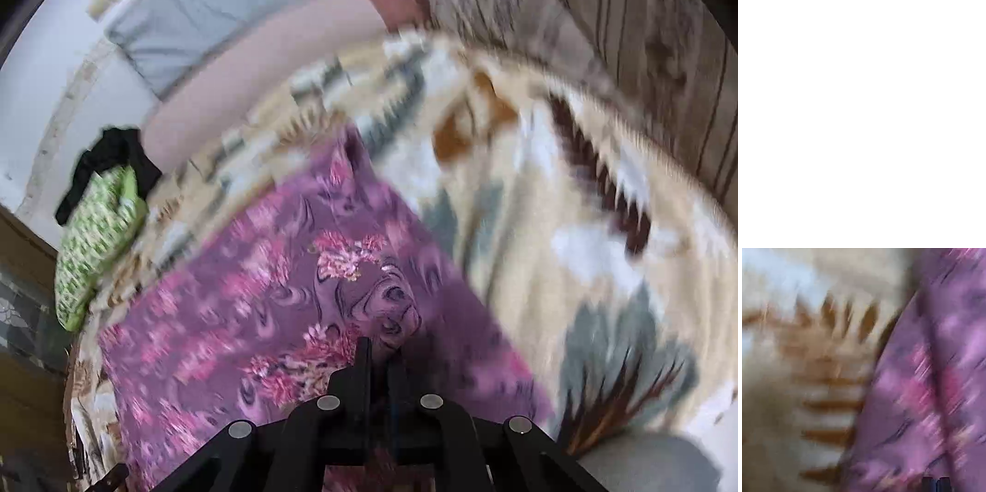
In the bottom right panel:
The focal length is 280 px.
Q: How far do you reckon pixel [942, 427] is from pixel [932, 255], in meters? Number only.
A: 0.120
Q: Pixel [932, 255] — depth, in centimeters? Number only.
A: 17.7
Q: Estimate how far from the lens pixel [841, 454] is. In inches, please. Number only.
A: 5.3
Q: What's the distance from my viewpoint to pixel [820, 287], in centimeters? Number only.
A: 19.5
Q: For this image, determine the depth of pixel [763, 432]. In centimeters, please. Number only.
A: 13.7
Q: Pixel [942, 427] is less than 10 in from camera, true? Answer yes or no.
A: Yes
